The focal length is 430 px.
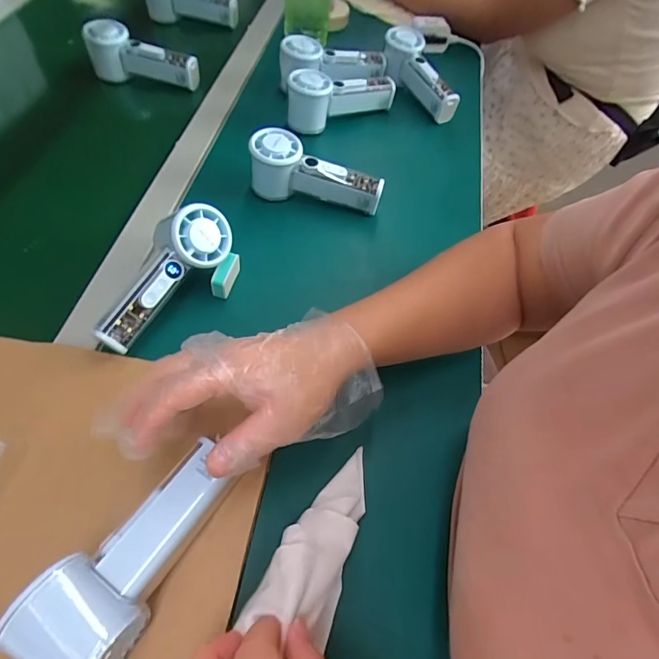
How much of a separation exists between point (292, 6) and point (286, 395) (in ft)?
2.282

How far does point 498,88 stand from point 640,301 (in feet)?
2.667

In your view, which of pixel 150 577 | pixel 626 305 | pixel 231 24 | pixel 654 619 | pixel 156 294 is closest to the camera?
pixel 654 619

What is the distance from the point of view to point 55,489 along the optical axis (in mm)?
337

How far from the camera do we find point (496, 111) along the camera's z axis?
85.9 cm

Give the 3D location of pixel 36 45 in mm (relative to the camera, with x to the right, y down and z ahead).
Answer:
(-635, -614, 929)

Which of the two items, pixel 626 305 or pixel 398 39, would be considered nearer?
pixel 626 305

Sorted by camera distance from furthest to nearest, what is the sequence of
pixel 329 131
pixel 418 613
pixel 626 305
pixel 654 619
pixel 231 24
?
pixel 231 24, pixel 329 131, pixel 418 613, pixel 626 305, pixel 654 619

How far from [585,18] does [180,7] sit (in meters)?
0.641

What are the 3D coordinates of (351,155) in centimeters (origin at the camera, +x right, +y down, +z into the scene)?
(3.0, -23.9, 58.9)

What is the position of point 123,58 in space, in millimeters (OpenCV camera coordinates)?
(-282, -370, 587)

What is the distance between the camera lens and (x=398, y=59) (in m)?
0.609

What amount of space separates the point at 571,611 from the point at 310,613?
0.148 m

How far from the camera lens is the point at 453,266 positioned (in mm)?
360

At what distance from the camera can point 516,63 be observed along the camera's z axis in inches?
33.00

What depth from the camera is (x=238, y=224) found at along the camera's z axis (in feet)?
1.738

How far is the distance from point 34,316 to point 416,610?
1106 millimetres

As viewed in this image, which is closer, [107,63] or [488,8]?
[107,63]

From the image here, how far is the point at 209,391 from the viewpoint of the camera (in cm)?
26.1

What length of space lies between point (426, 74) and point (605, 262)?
1.506 feet

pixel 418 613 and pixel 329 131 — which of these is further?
pixel 329 131

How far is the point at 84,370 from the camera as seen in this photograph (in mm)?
359

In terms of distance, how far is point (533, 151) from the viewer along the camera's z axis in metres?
0.848
